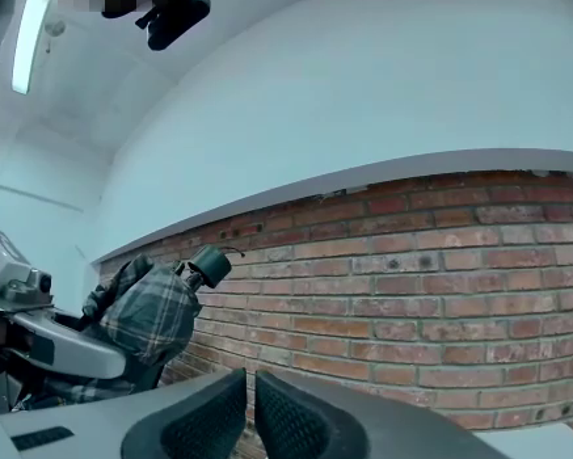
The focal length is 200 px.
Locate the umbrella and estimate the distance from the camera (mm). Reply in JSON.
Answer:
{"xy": [150, 306], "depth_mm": 141}

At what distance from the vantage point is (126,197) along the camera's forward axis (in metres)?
1.450

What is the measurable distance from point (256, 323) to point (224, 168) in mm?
634

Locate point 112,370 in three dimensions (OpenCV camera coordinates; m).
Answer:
(-0.138, 0.109, 0.094)

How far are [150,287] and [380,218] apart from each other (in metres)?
0.616

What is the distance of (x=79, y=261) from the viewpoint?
5.589 feet

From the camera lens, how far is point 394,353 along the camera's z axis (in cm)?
44.8

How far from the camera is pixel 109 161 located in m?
2.410

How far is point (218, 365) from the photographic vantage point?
2.199ft

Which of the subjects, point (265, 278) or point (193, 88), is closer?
point (265, 278)

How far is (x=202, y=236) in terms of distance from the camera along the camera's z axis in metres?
0.954

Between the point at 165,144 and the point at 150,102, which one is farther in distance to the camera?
the point at 150,102

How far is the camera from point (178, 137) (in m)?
1.170

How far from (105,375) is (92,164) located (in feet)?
12.000

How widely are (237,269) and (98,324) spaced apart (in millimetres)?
670

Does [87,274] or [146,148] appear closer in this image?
[146,148]

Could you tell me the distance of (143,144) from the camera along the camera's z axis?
160.9 cm

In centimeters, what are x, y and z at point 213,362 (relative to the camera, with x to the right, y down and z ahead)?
(-30.3, 57.0, 68.4)
